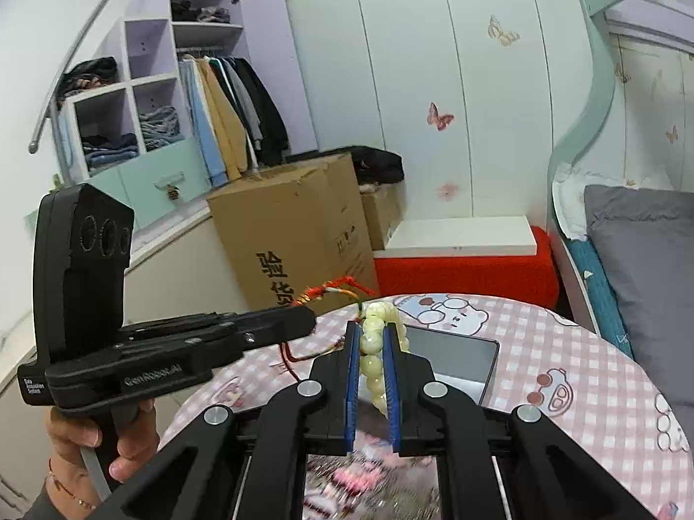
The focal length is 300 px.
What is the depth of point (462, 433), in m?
0.061
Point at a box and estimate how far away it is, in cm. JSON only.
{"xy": [292, 229], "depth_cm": 86.8}
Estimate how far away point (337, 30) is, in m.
1.125
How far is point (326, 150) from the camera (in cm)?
145.9
